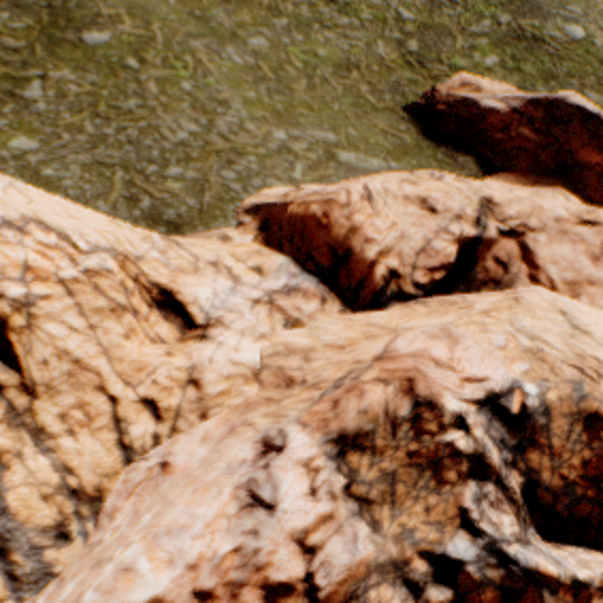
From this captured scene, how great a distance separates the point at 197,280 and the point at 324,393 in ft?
20.8

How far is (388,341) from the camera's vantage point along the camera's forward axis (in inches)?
724

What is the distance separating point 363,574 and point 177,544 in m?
3.66

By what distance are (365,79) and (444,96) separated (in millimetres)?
4238

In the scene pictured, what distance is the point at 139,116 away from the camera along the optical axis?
97.7 ft

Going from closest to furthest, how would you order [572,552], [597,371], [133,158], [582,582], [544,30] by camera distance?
[582,582] < [572,552] < [597,371] < [133,158] < [544,30]

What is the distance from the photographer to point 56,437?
1693cm

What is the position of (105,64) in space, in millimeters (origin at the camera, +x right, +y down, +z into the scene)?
(-7400, -8975, 31966)

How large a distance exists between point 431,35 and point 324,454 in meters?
28.4

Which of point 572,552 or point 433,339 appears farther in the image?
point 433,339

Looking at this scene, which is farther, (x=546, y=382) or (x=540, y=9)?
(x=540, y=9)

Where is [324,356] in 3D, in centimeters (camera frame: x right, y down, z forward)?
(76, 168, 1982)

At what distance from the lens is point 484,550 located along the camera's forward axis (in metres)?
12.9

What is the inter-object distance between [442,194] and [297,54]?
14.0m

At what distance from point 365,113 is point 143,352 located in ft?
59.0

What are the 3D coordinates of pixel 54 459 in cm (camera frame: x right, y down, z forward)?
(-559, 379, 1669)

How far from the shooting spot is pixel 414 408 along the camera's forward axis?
14.8 m

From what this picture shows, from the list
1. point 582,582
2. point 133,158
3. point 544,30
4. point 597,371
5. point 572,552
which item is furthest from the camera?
point 544,30

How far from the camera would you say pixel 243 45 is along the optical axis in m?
34.5

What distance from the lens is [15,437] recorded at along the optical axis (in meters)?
16.5

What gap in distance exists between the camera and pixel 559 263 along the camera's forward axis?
920 inches

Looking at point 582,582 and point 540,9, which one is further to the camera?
point 540,9

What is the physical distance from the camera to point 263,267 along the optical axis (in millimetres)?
23278
